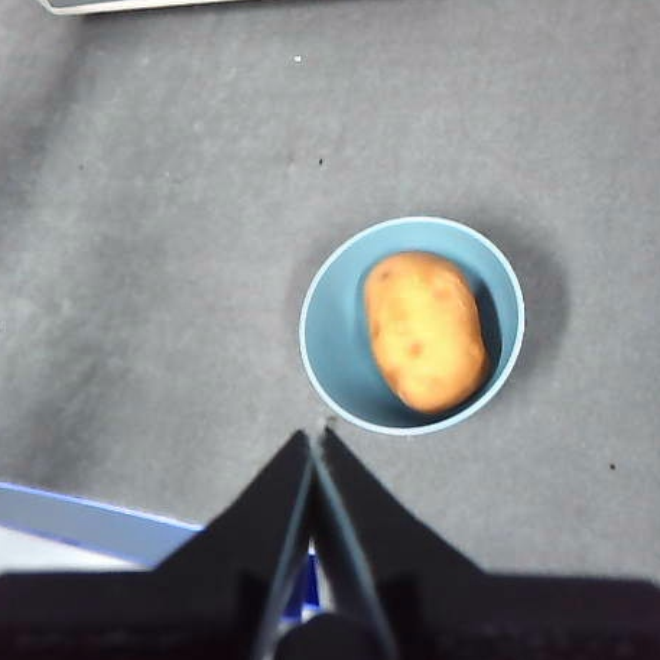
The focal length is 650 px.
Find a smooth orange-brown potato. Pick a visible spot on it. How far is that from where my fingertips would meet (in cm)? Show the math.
Where the fingertips would meet: pixel (318, 444), depth ~ 13.4 cm
Smooth orange-brown potato: pixel (425, 331), depth ~ 33.6 cm
Forward = object depth - fingertip depth = 33.6 - 13.4 = 20.2 cm
Right of the fingertips ~ 5.5 cm
Down from the fingertips ~ -1.9 cm
Total distance = sqrt(forward**2 + right**2 + down**2) = sqrt(20.2**2 + 5.5**2 + (-1.9)**2) = 21.0 cm
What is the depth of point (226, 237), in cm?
47.2
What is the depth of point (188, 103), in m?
0.53
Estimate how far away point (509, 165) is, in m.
0.41
